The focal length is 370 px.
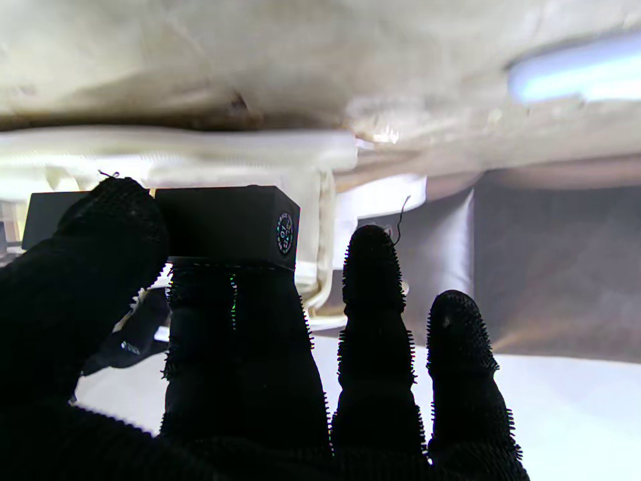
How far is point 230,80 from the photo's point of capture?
13.1cm

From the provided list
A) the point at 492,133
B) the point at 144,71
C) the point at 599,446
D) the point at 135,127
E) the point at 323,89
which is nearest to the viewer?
the point at 144,71

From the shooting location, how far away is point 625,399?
0.378m

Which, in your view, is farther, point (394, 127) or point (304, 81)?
point (394, 127)

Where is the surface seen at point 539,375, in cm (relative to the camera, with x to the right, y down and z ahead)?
(24.4, 15.1, 41.4)

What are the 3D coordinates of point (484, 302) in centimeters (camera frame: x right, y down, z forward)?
(19.7, 7.5, 44.8)

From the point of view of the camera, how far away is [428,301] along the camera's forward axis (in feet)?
1.566

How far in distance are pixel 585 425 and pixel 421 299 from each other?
0.692 ft

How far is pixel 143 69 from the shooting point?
0.389 feet

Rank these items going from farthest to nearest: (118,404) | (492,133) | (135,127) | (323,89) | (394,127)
(118,404)
(492,133)
(394,127)
(135,127)
(323,89)

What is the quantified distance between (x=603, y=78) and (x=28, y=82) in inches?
7.51

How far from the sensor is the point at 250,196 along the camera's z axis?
0.104 metres

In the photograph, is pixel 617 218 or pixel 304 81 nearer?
pixel 304 81

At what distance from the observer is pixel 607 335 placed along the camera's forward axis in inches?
15.40

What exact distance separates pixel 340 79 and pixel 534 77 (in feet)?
0.214

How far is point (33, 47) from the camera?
0.100m

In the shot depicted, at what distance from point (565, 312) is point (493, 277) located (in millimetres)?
79

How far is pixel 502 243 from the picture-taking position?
1.470 ft

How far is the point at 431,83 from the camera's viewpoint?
14.8 centimetres

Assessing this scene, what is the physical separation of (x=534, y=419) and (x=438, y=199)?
0.278m

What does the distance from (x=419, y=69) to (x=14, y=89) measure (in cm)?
14.5

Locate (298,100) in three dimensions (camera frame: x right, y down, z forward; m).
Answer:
(-0.009, -0.059, 0.155)
